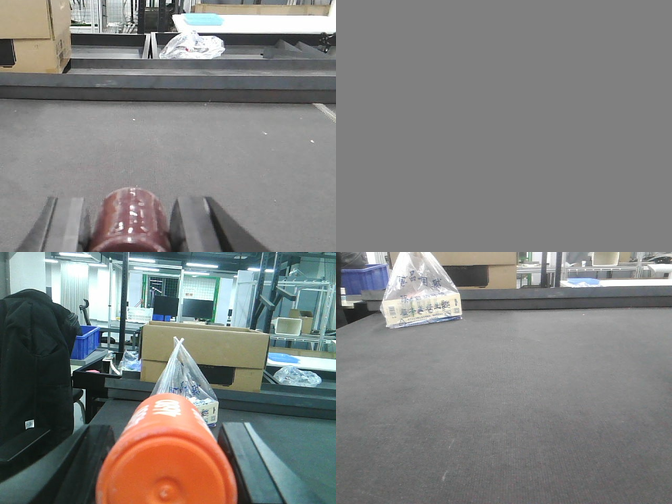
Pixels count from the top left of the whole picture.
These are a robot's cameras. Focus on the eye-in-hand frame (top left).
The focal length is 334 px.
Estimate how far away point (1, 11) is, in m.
0.827
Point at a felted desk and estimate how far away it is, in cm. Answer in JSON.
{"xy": [115, 141], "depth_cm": 71.5}
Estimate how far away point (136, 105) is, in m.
0.873
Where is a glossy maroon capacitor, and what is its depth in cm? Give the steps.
Pixel: (130, 240)
Opposite edges: (89, 245), (170, 245)
Size in the image = 170 - 89 = 81 px
True size ~ 2.3 cm
Depth = focal length * true size / size in the image = 334 * 2.3 / 81 = 9.5 cm
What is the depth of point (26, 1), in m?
0.818
